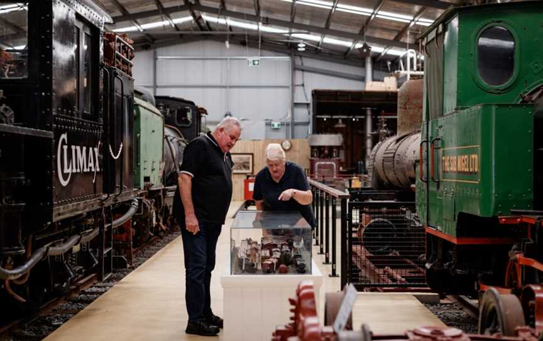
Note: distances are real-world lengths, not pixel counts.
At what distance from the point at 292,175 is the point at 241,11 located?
868 inches

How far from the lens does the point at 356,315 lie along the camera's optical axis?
639cm

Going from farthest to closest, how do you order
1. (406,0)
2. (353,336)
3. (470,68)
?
(406,0) > (470,68) > (353,336)

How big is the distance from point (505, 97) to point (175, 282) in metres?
4.84

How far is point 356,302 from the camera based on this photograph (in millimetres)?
6934

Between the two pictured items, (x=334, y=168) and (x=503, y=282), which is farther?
(x=334, y=168)

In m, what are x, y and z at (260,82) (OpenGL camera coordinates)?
(-0.56, 4.49, -32.78)

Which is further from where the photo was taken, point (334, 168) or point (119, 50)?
point (334, 168)

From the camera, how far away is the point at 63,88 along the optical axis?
5676mm

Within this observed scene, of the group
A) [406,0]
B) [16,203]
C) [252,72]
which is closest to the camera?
[16,203]

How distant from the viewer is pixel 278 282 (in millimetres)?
4699

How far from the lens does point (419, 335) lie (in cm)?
261

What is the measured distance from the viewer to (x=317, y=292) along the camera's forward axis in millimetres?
4598

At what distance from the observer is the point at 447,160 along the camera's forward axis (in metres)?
6.08

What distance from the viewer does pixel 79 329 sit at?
595 cm

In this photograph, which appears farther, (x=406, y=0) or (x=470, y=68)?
(x=406, y=0)

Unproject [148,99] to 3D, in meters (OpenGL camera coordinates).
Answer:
(-2.56, 1.48, -13.36)

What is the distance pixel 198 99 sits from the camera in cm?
3262

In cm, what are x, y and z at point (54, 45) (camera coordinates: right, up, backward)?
(-185, 106, -544)

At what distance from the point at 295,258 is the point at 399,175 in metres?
6.93

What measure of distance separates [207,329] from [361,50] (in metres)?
21.3

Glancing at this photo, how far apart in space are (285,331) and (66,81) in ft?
11.7

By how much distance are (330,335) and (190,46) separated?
31.2m
